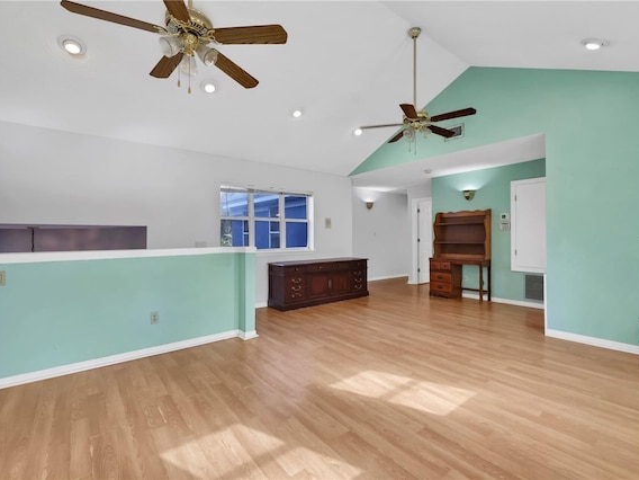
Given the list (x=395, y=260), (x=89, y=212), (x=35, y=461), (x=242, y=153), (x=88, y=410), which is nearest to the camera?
(x=35, y=461)

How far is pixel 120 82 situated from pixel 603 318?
6.00 m

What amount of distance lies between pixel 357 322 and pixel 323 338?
33.2 inches

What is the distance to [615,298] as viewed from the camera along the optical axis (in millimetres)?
3470

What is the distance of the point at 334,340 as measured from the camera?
3.82 meters

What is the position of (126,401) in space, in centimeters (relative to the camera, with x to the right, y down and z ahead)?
(-149, 125, 246)

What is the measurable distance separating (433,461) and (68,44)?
14.5ft

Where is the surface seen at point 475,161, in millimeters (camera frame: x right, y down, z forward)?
(2759, -1384, 5548)

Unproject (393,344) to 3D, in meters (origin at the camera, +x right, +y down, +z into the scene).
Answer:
(0.86, 1.21, 3.66)

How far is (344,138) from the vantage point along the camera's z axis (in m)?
5.61

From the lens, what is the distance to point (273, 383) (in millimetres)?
2724

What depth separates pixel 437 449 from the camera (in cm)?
186

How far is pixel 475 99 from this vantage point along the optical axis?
470cm

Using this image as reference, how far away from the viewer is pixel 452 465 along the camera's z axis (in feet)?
5.65

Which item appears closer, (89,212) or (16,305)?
(16,305)

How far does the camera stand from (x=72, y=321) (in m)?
3.02

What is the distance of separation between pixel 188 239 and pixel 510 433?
15.0ft

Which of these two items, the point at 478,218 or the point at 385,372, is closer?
the point at 385,372

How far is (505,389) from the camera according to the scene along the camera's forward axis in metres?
2.57

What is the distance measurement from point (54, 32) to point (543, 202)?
22.1 feet

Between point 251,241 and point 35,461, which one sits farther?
point 251,241

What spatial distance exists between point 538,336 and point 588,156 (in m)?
2.23

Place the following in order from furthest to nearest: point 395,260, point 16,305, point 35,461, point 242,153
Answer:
1. point 395,260
2. point 242,153
3. point 16,305
4. point 35,461
